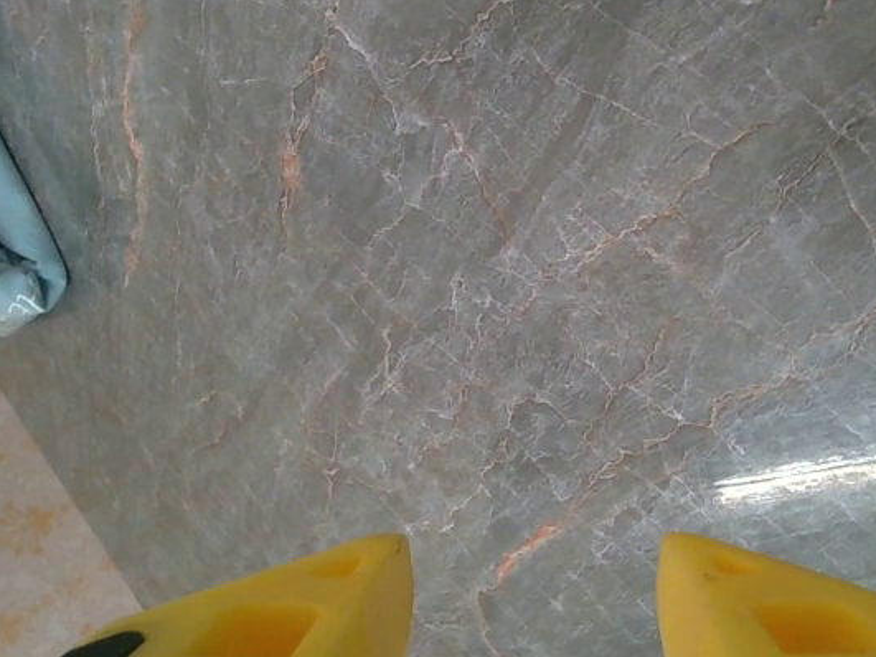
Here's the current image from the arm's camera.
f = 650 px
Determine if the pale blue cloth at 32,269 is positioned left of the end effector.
yes
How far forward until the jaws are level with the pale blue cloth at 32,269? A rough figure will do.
29 centimeters
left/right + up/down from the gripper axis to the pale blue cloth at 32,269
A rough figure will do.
left by 30 centimeters, down by 7 centimeters
